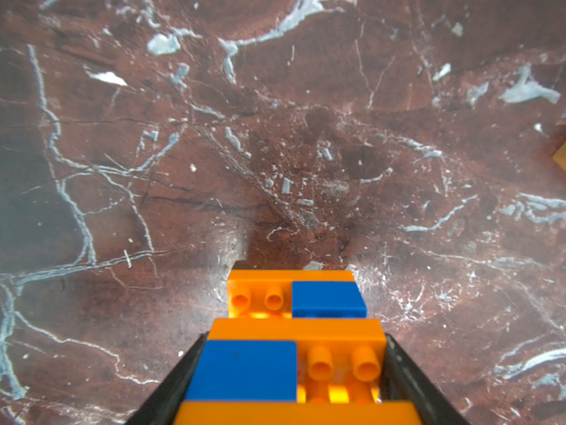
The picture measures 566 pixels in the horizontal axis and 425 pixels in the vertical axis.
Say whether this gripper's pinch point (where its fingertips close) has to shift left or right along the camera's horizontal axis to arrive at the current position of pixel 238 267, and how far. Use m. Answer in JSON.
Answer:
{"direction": "left", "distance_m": 0.028}

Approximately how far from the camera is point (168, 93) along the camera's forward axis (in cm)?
10.5

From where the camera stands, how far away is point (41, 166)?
0.116 meters

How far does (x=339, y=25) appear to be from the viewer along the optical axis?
9.5 centimetres

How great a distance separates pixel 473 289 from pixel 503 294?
0.018m

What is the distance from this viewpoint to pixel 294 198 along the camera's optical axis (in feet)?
0.381

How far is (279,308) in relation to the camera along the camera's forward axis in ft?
0.377

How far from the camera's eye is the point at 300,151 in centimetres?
11.0

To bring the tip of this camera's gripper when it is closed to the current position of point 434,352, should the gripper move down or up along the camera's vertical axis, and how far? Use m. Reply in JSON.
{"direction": "down", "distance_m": 0.029}

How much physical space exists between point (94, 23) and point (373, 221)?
0.144 m

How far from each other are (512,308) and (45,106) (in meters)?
0.253

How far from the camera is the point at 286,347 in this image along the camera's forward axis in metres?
0.082

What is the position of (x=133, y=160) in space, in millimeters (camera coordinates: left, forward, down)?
(69, 114, -23)

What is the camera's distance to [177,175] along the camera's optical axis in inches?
4.54

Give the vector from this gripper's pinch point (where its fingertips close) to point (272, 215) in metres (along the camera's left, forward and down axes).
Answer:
(0.010, 0.023, -0.048)

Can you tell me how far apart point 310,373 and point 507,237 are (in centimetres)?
11.9

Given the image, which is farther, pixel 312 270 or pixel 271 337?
pixel 312 270

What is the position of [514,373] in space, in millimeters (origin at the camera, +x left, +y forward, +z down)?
(-143, 142, 93)

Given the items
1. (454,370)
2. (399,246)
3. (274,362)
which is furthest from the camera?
(454,370)

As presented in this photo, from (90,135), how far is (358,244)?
0.443 ft

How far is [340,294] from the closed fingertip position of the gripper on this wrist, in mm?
28

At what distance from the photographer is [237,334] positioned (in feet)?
0.288

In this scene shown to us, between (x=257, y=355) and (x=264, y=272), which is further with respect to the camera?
(x=264, y=272)

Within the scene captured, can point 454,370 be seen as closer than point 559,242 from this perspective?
No

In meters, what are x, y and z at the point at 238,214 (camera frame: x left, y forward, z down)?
(0.022, 0.119, 0.001)

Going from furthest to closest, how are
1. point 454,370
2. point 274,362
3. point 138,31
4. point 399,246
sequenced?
point 454,370 → point 399,246 → point 138,31 → point 274,362

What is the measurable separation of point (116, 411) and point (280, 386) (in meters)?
0.154
